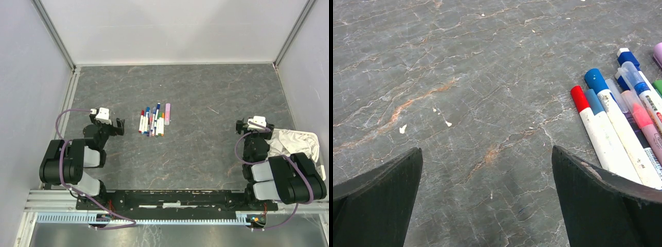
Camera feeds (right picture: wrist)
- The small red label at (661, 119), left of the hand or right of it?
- Right.
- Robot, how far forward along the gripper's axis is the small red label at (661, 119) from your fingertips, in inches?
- 2.0 in.
